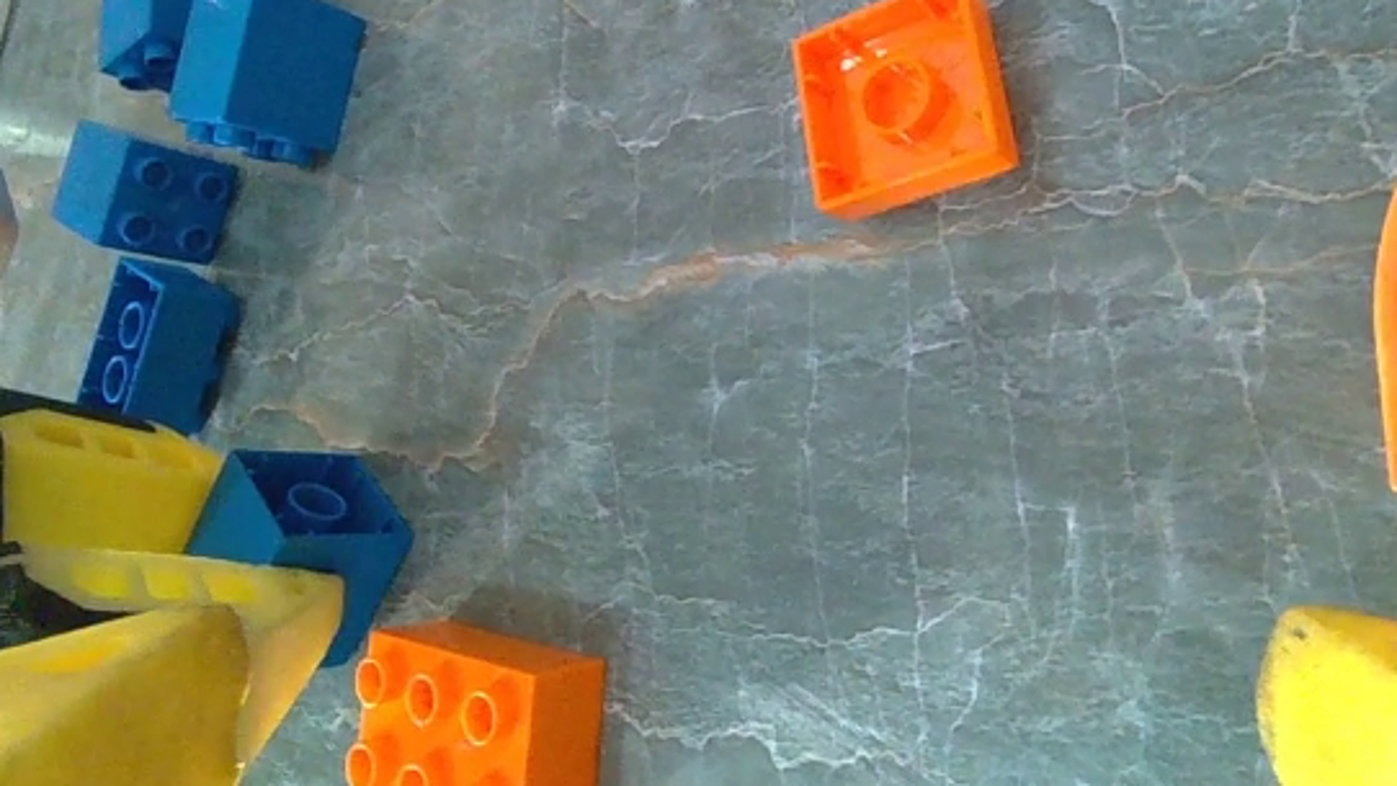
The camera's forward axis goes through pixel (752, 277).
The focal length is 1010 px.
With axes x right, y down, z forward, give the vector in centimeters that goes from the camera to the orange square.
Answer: 2.4, -2.4, 15.9
